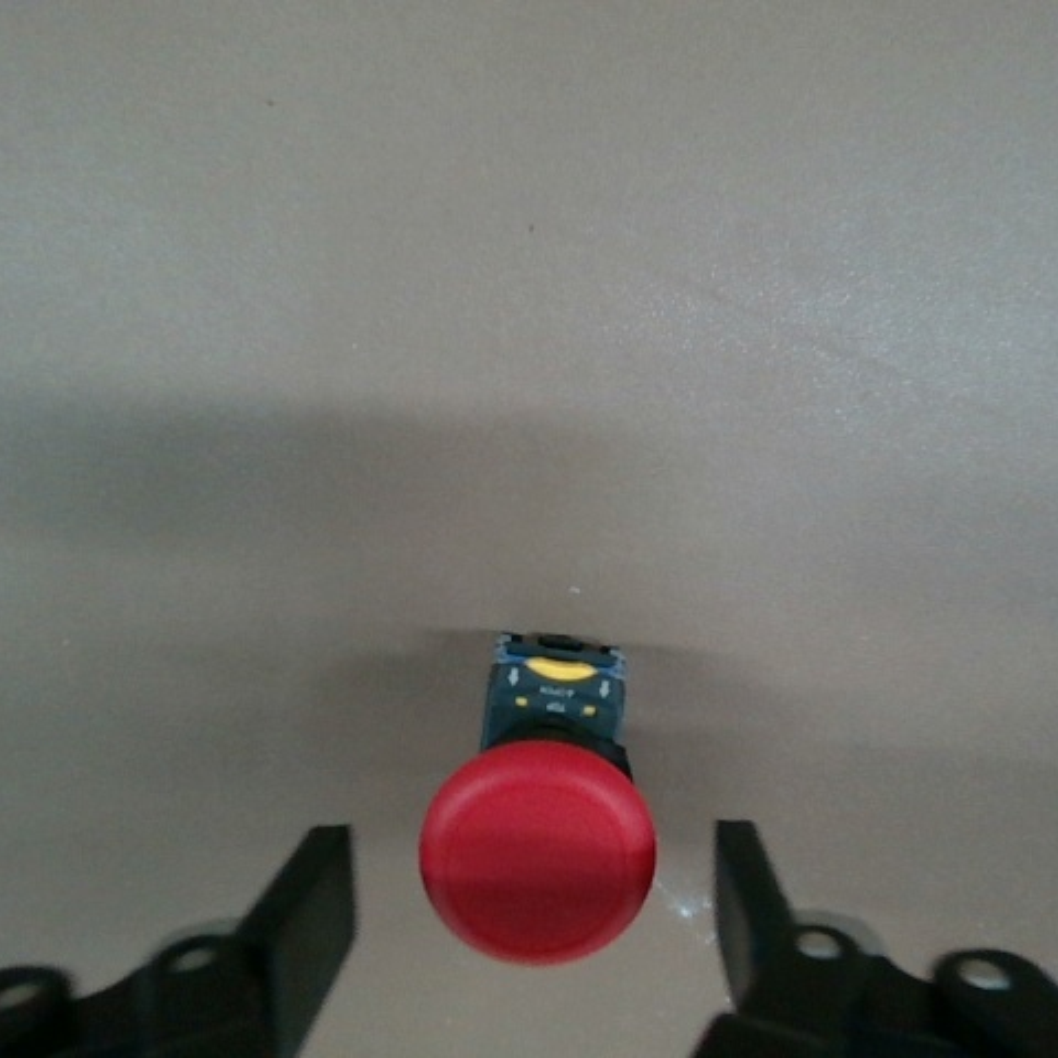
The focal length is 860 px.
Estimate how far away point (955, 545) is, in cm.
20.6
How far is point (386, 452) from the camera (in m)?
0.200
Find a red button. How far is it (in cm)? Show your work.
Pixel: (541, 836)
Endpoints: (419, 851), (653, 851)
Apparent size = 653 − 419 = 234 px
Real size ≈ 3.7 cm
Distance from the camera = focal length × real size / apparent size = 860 × 3.7 / 234 = 13.6 cm
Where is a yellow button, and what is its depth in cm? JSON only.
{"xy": [554, 671], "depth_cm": 17.2}
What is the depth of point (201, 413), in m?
0.197
